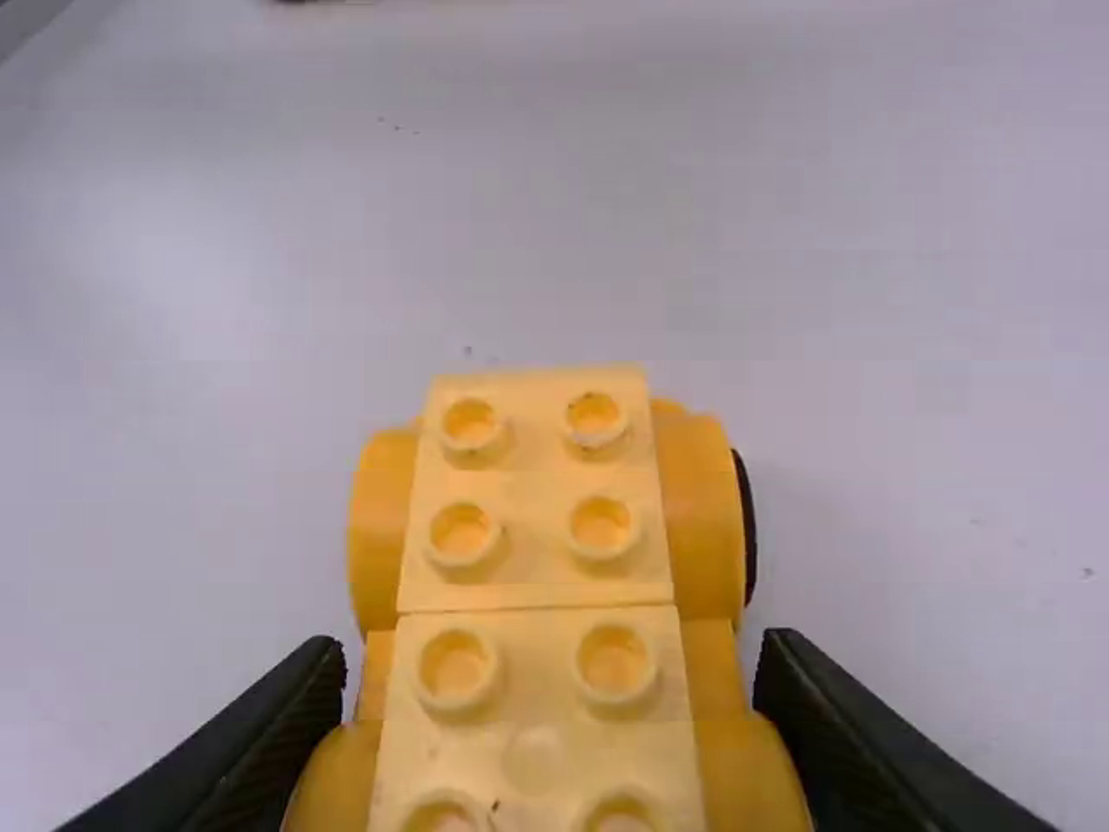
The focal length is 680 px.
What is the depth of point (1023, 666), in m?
0.105
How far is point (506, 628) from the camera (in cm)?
7.7
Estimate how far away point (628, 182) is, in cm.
19.8
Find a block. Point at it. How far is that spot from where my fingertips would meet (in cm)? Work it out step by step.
Where the fingertips would meet: at (561, 673), depth ≈ 9.5 cm
Block: at (541, 720), depth ≈ 7.1 cm
Forward = object depth − fingertip depth = 7.1 − 9.5 = -2.4 cm
Right of the fingertips ≈ -0.2 cm
Down from the fingertips ≈ -0.4 cm
Distance = √(forward² + right² + down²) = √((-2.4)² + (-0.2)² + (-0.4)²) = 2.4 cm
